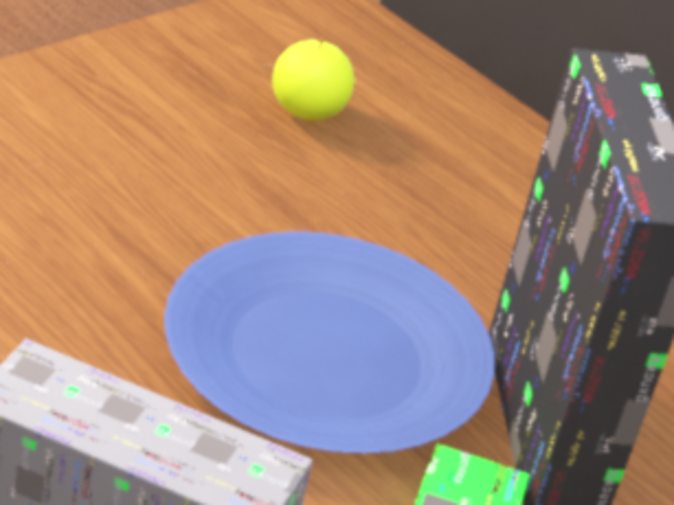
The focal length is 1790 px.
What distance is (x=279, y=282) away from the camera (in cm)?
141.4

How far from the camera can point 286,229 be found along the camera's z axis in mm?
1483

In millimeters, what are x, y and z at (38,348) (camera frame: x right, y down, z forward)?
(-165, 53, 986)

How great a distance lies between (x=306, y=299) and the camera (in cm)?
140.8

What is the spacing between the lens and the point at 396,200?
1.542m

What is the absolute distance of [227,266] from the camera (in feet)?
4.600

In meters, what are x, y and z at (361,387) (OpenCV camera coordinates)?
(0.018, 0.101, 1.337)

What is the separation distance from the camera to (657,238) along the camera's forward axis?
1107mm

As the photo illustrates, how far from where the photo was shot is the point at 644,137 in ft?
3.854

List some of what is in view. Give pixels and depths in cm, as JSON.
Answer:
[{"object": "box", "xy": [596, 286], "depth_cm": 115.3}, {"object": "plate", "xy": [330, 341], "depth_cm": 137.3}]

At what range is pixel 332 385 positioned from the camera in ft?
4.375
